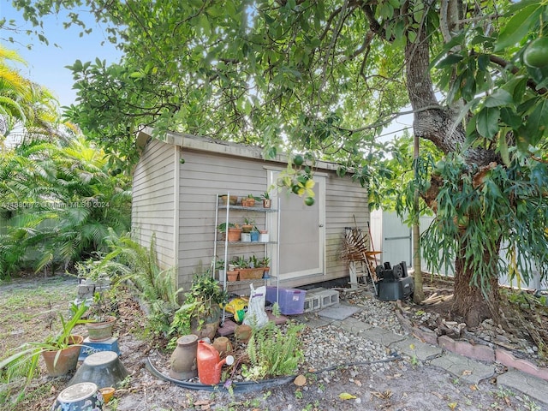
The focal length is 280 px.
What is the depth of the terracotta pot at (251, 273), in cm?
395.9
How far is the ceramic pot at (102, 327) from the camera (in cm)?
281.2
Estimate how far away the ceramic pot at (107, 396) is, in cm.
215.4
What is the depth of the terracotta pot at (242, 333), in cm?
302.1
